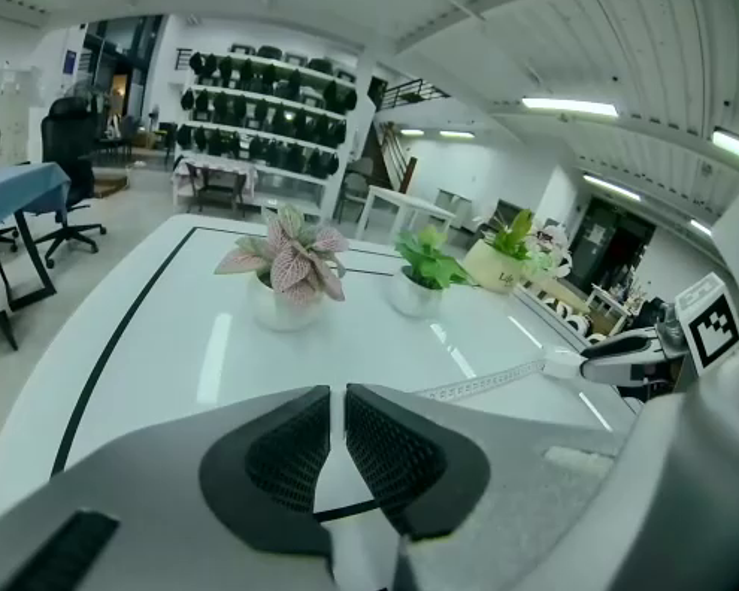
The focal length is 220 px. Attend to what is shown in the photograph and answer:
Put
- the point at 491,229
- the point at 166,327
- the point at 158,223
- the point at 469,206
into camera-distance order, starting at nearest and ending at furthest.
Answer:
the point at 166,327 → the point at 158,223 → the point at 491,229 → the point at 469,206

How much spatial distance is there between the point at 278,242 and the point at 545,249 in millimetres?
470

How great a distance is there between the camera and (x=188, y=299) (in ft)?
0.528

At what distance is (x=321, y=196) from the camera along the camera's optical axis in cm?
309.9

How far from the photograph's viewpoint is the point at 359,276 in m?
0.308

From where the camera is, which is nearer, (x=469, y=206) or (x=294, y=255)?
(x=294, y=255)

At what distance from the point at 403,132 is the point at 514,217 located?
3788mm

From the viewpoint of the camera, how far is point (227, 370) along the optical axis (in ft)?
0.427

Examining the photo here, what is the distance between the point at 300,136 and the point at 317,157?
12.98 inches

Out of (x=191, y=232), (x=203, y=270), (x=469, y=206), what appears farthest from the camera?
(x=469, y=206)

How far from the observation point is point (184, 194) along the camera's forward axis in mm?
2001

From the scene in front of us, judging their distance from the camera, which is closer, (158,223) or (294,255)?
(294,255)

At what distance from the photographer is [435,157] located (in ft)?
17.587

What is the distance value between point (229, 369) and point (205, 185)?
9.040 ft

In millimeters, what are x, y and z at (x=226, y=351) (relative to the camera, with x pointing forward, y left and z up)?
(141, 101, -42)

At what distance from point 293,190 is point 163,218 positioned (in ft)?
7.054

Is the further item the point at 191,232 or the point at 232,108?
the point at 232,108

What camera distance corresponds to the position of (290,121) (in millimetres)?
2076

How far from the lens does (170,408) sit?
0.307 ft

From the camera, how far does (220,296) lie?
0.180 m

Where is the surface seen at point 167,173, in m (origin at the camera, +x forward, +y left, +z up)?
(2.222, 2.905, 1.744)

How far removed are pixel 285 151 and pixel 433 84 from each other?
2.633 metres

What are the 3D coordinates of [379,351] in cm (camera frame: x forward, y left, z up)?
(20.1, -1.0, -5.0)
